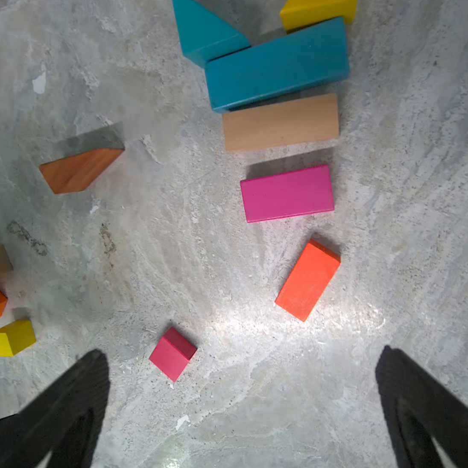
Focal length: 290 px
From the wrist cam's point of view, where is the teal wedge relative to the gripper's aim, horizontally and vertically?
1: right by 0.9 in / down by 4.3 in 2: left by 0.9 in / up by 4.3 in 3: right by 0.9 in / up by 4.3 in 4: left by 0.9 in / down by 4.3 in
2
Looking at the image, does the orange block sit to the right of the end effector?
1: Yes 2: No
1
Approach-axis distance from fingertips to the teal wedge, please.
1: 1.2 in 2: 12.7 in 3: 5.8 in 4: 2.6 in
3
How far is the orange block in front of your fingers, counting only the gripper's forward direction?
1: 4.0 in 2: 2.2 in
1
